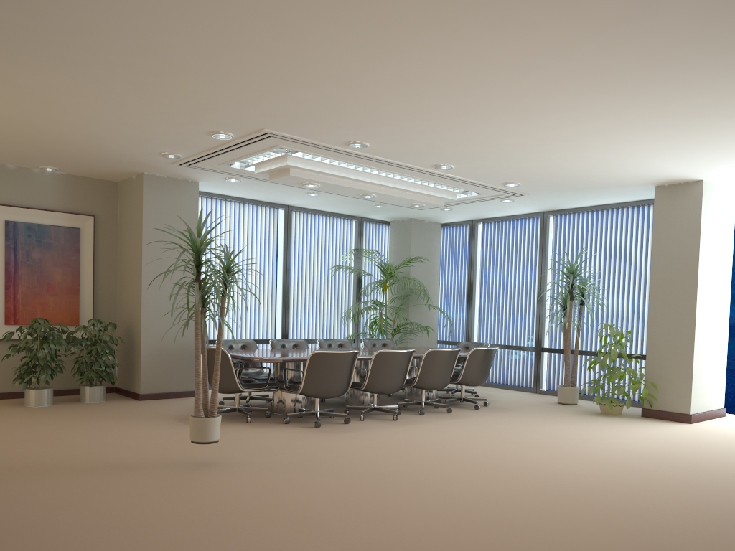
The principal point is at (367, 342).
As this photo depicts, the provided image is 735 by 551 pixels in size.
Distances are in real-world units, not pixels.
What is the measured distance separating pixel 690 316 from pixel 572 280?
1.75 meters

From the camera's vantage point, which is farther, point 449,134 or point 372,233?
point 372,233

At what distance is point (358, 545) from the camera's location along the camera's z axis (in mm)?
3463

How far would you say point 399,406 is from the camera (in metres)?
8.71

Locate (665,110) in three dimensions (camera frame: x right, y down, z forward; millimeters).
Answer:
(2502, -1947, 5310)

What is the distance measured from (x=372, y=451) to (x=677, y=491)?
2517 mm

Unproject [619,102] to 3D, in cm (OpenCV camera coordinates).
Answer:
(205, -195, 515)

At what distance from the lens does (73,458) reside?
5211 mm

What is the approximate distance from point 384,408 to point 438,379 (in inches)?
33.5

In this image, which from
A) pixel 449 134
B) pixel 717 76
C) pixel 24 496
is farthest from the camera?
pixel 449 134

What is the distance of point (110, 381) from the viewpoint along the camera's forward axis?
8.26 meters

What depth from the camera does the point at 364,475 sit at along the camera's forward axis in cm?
496

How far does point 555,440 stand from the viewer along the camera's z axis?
659 cm

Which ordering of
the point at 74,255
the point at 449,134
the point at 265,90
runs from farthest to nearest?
the point at 74,255 → the point at 449,134 → the point at 265,90

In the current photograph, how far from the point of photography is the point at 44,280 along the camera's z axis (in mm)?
8480

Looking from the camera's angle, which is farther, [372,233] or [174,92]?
[372,233]

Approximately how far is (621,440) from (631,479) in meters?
1.72

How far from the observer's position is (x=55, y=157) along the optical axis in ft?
25.2

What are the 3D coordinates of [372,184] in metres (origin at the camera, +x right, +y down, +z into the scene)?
(0.07, -2.06, 8.24)

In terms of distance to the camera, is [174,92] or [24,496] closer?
[24,496]

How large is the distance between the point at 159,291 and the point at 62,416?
220 centimetres

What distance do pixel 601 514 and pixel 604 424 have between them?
3821mm

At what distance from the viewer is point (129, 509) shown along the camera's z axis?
3.97 m
